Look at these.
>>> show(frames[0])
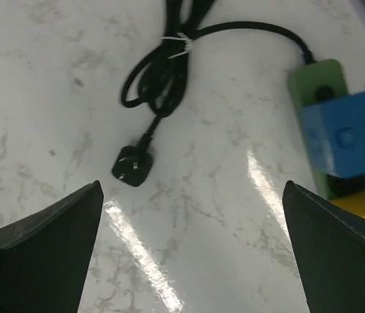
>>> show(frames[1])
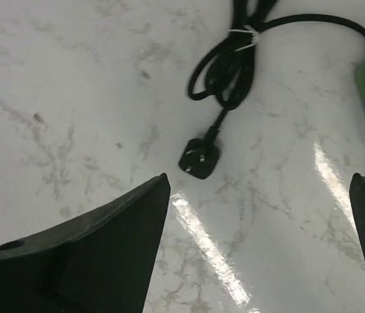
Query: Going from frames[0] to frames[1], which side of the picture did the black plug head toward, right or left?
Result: right
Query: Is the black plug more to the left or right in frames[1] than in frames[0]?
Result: right
